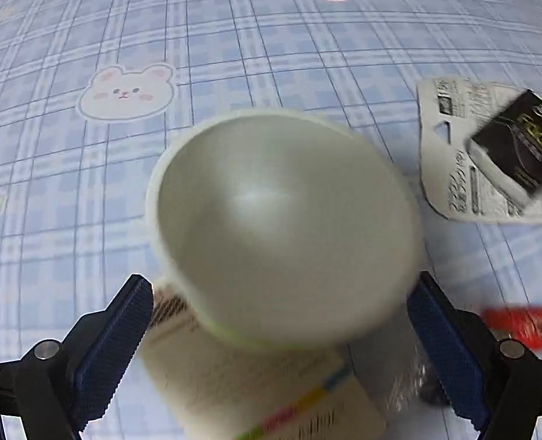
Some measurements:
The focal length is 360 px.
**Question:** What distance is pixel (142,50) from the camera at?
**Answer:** 21.6cm.

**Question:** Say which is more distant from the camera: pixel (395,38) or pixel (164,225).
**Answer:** Pixel (395,38).

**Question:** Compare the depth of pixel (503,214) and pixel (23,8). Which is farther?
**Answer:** Pixel (23,8).

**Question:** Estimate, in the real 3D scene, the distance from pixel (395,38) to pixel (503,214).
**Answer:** 15.3cm.

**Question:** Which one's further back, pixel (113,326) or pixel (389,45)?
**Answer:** Pixel (389,45).

